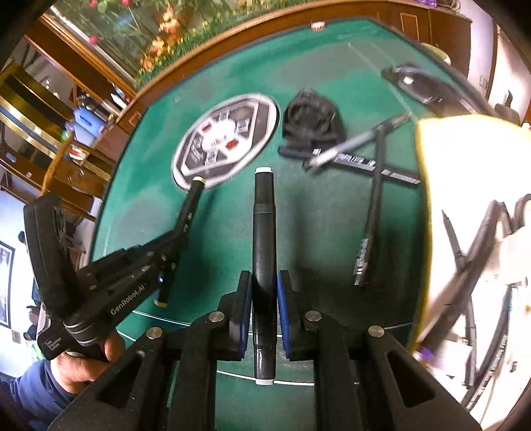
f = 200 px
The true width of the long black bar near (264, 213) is 1.3 cm.
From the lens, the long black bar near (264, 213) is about 12.9 cm away.
